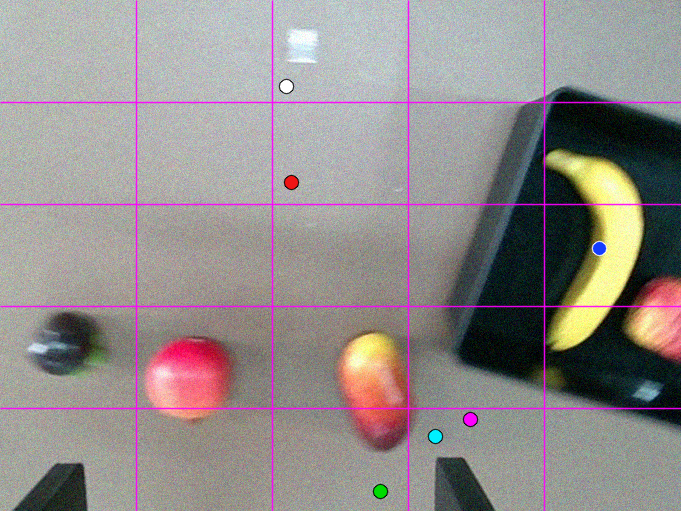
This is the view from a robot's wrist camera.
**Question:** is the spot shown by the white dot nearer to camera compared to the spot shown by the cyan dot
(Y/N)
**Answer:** Y

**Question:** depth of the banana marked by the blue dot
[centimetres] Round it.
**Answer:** About 56 centimeters

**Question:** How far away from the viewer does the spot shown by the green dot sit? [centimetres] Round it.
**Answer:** About 65 centimeters

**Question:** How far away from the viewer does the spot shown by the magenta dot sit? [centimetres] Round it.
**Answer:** About 63 centimeters

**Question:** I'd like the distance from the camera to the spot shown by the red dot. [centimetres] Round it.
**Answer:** About 57 centimeters

